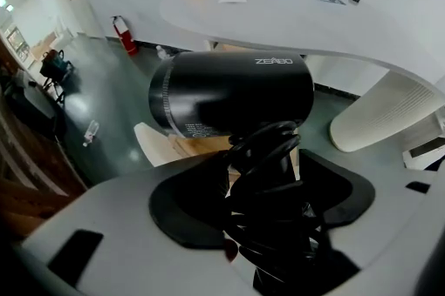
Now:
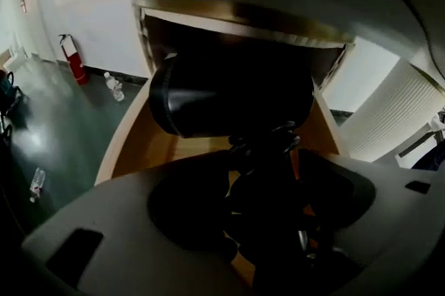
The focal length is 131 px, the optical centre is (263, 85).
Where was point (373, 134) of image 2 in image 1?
[366, 118]
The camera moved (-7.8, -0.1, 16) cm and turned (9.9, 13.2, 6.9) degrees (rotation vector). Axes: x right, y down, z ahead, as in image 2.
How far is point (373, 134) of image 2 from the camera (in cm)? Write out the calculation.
Same point in image 1: (366, 118)
Lens distortion: too large to triangulate
Depth ≈ 44.6 cm
